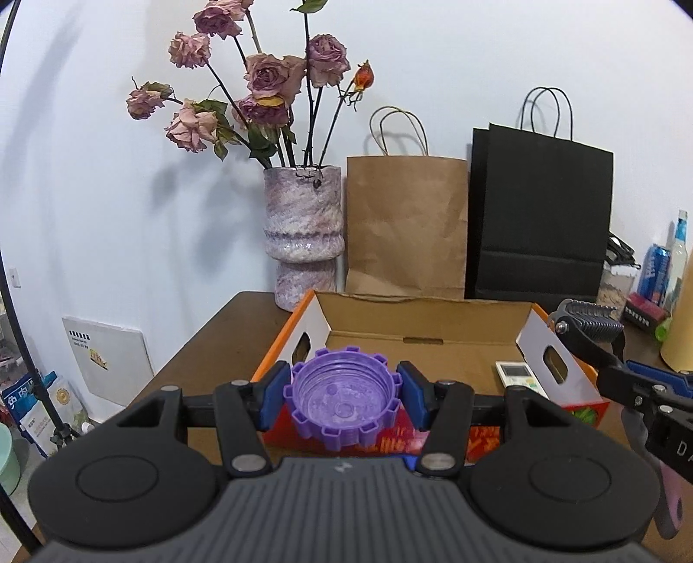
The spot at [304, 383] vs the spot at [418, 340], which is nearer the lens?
Closer: the spot at [304, 383]
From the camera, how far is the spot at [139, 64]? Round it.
51 centimeters, roughly.
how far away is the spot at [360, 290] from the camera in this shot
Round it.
The camera is 56 centimeters from the spot at [360, 290].
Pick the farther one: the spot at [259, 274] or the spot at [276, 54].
The spot at [259, 274], I'd say.
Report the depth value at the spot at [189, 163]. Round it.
59 centimeters.
